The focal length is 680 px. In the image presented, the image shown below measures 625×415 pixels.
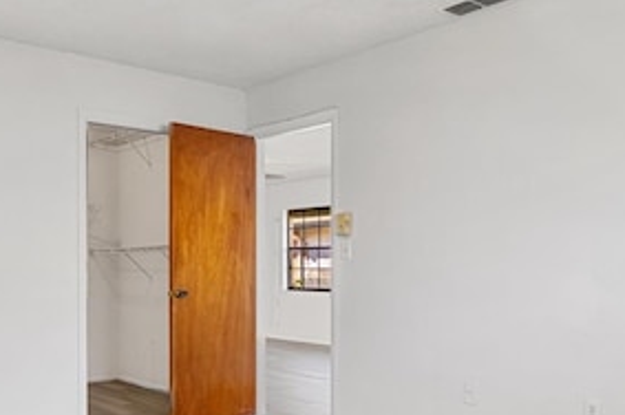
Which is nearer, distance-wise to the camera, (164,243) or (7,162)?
(7,162)

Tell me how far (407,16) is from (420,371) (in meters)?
2.01

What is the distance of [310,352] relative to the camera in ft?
30.4

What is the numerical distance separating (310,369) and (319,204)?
3292 millimetres

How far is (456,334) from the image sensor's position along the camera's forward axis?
3.89m

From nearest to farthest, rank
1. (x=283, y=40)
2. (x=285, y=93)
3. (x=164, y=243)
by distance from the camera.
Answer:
(x=283, y=40) < (x=285, y=93) < (x=164, y=243)

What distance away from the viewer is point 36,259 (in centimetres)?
396

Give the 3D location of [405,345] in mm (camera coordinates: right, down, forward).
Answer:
(539, 839, 4121)

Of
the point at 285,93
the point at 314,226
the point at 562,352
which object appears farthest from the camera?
the point at 314,226

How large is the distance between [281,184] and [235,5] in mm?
7350

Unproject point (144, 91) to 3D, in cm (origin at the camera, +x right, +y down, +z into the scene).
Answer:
(-118, -80, 467)

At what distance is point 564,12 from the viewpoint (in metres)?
3.60

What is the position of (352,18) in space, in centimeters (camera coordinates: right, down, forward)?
(19, -103, 392)

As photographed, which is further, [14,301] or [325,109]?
[325,109]

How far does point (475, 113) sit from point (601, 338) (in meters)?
1.34

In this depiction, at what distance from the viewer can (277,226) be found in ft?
36.0

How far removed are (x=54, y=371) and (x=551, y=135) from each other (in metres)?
3.12

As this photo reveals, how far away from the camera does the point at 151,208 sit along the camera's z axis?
6.31 m

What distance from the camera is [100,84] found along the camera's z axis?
4401 mm

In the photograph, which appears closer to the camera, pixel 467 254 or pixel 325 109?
pixel 467 254

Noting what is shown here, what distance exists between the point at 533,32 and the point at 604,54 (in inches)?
15.6

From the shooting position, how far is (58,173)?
411 centimetres

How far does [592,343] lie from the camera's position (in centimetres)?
337
